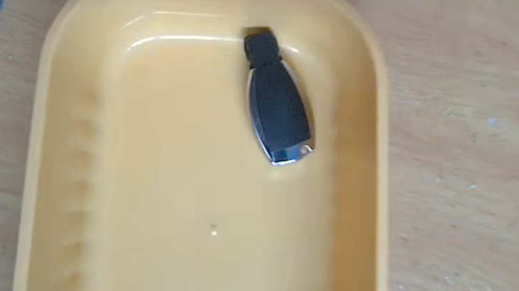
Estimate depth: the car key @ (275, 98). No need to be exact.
28 cm.
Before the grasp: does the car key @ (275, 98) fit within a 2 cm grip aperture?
No.
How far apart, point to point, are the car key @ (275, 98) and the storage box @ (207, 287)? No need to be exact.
11 cm.
